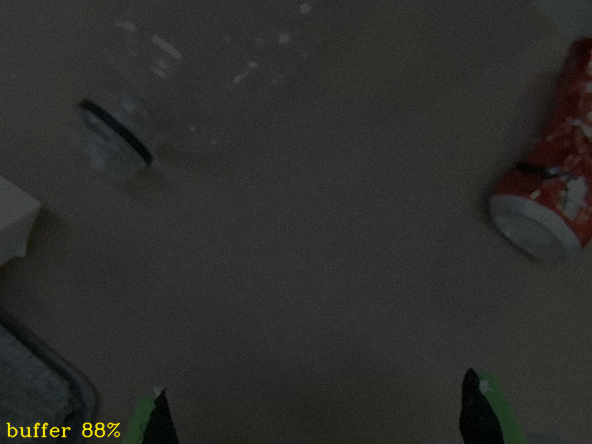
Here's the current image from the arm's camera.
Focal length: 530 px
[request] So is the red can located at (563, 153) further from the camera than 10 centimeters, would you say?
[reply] Yes.
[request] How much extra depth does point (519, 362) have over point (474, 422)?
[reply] About 13.3 centimeters.
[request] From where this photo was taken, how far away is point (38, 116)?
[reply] About 25.3 centimeters.
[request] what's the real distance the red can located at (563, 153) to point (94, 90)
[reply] About 23.7 centimeters.
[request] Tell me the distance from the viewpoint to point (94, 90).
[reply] About 25.9 centimeters.
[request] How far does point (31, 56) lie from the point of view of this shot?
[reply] About 25.9 centimeters.
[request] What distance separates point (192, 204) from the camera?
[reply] About 25.4 centimeters.
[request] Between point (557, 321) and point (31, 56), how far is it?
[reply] About 32.2 centimeters.
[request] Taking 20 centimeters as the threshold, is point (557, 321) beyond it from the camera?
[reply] Yes.
